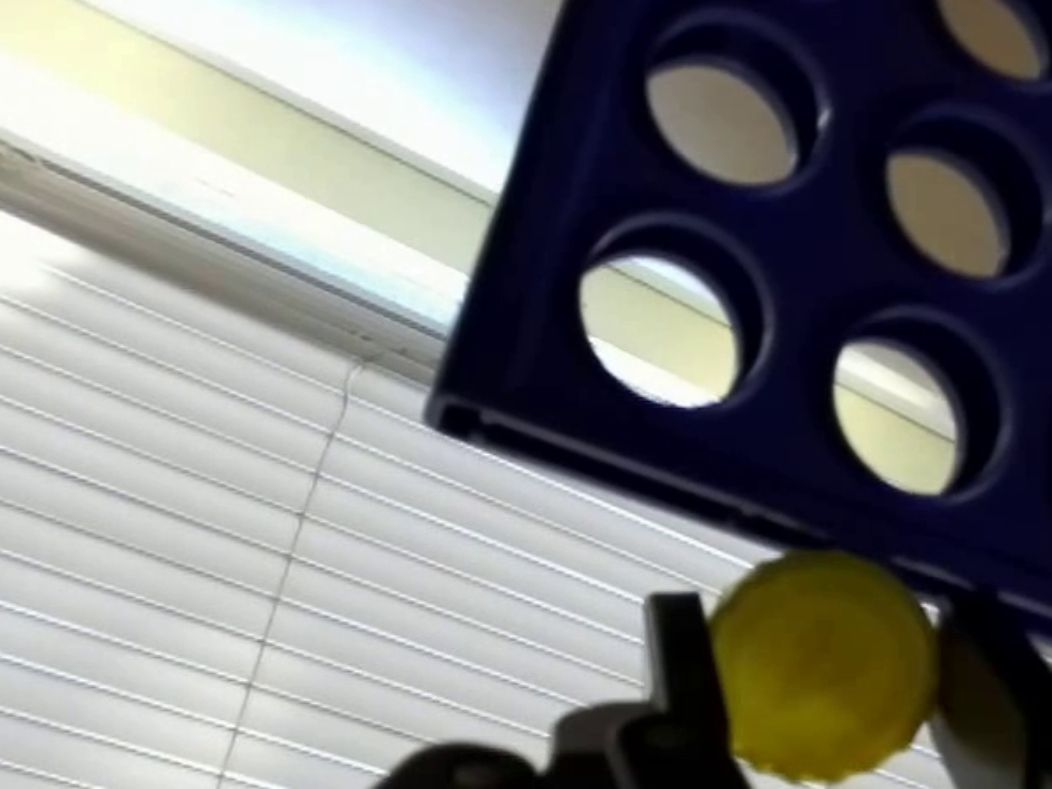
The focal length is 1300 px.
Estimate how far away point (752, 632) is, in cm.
15.0
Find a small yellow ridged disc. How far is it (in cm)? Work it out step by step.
Position in the image: (819, 623)
Endpoints: (804, 553), (850, 776)
Span in pixels = √((850 - 804)² + (776 - 553)²) = 228 px
Physical span ≈ 2.6 cm
Depth = focal length × physical span / span in pixels = 1300 × 2.6 / 228 = 14.8 cm
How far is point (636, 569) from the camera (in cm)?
69.2
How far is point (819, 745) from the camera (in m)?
0.149
